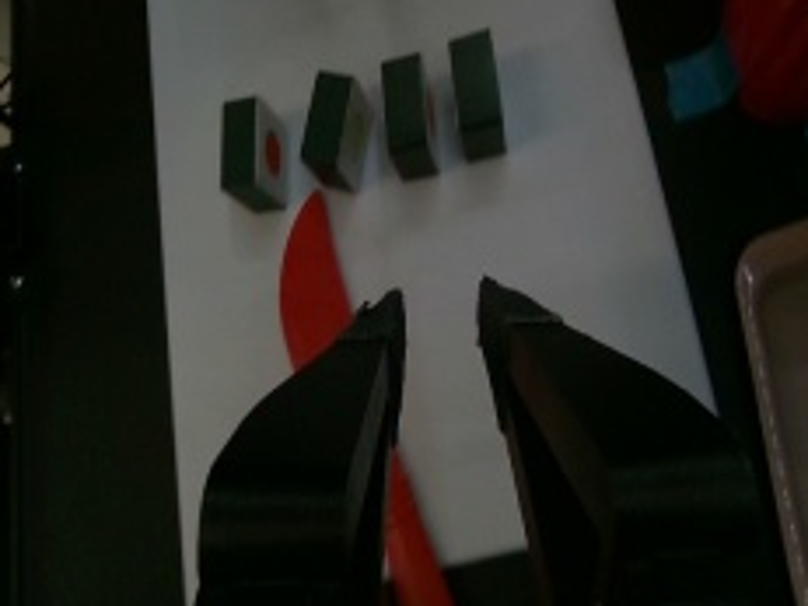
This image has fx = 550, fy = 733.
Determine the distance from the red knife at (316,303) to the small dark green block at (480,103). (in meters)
0.117
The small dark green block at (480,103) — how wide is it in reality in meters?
0.020
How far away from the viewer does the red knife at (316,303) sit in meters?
0.294
